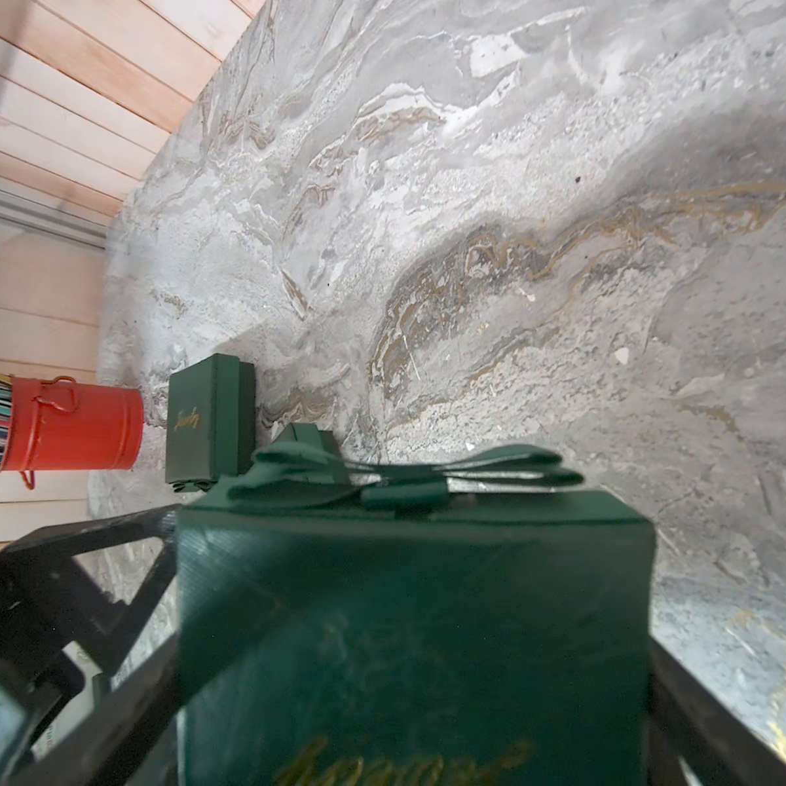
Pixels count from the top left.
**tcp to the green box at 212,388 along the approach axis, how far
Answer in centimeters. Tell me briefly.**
22.1 centimetres along the approach axis.

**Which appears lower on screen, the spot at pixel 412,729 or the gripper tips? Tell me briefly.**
In the frame, the spot at pixel 412,729 appears lower than the gripper tips.

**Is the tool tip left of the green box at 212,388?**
no

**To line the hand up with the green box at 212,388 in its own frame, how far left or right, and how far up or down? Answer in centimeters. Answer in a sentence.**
You'd move 14.7 centimetres to the left and 5.5 centimetres down.

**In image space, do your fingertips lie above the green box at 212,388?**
No.

